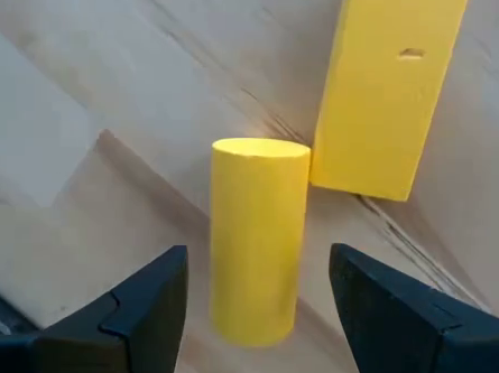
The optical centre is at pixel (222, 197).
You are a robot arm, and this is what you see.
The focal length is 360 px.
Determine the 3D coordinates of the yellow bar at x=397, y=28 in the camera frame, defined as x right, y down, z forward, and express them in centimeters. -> (4.4, -4.4, 9.3)
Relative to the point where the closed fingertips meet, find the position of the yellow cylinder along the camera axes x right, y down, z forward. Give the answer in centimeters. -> (-0.2, -2.7, -1.6)
